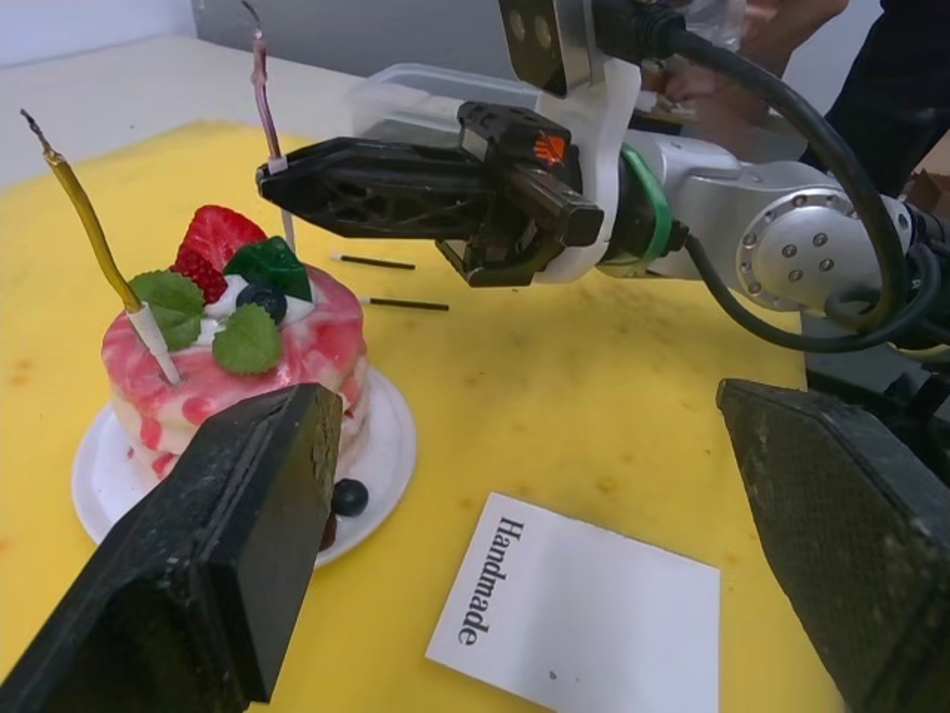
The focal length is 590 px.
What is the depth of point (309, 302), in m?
0.195
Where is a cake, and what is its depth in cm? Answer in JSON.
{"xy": [256, 323], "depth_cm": 17.0}
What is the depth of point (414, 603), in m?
0.192
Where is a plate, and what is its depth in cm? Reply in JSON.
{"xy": [110, 482], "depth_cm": 20.2}
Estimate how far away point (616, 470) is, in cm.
24.8
